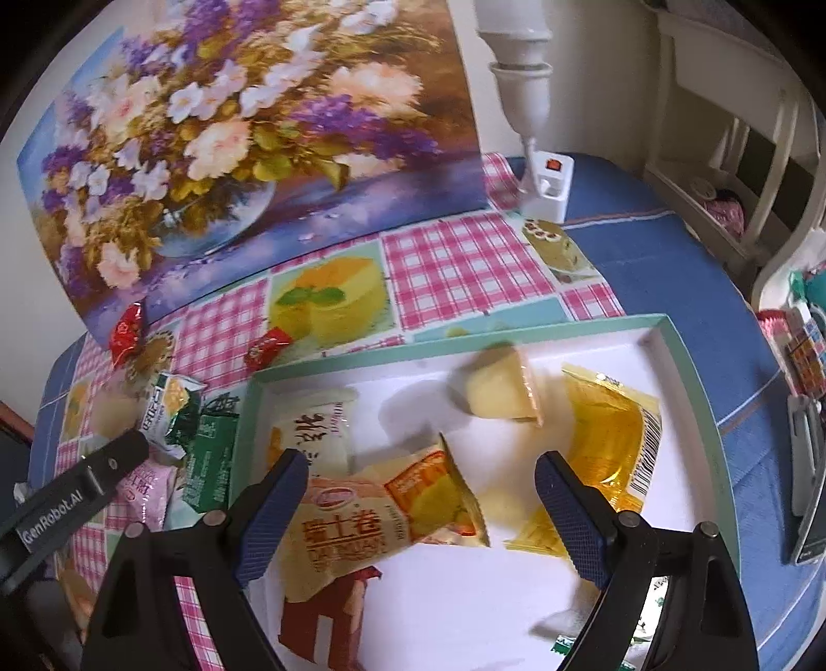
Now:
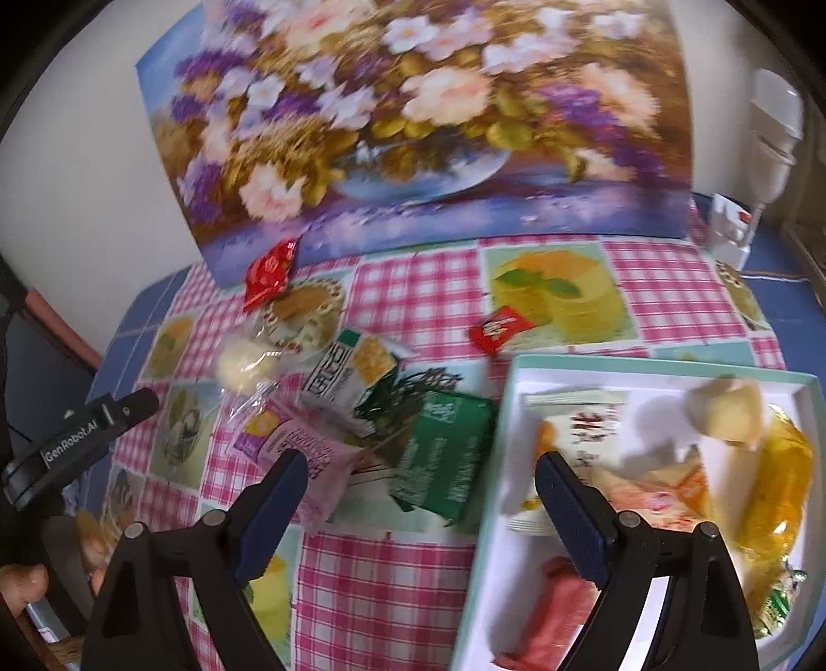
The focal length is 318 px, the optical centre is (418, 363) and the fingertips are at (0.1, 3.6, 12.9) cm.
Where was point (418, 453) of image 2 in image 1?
[195, 465]
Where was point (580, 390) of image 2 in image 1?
[312, 393]
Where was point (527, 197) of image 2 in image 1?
[301, 218]
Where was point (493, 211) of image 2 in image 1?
[275, 240]
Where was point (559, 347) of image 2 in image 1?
[313, 355]
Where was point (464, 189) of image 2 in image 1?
[246, 227]
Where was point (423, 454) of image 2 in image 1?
[198, 466]
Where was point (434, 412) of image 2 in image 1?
[204, 431]
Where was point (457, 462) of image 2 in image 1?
[217, 469]
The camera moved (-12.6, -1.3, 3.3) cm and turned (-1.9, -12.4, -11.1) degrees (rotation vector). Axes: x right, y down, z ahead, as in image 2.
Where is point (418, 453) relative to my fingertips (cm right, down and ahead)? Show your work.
In image 1: (195, 465)
Lens distortion: too large to triangulate
Depth by eye ≈ 17.4 cm
Right of the camera ≈ 0.0 cm
Down from the camera ≈ 5.1 cm
From the fingertips = (right, down, depth) - fingertips = (0.0, 5.1, 17.4) - (0.1, 3.6, 12.9) = (-0.1, 1.5, 4.5) cm
Between the fingers? no
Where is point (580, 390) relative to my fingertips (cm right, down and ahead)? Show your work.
In image 1: (312, 393)
Lens distortion: too large to triangulate
Depth by eye ≈ 17.9 cm
Right of the camera ≈ 10.1 cm
Down from the camera ≈ 1.7 cm
From the fingertips = (right, down, depth) - fingertips = (10.1, 1.7, 17.9) - (0.1, 3.6, 12.9) = (10.0, -1.9, 5.0) cm
Between the fingers? no
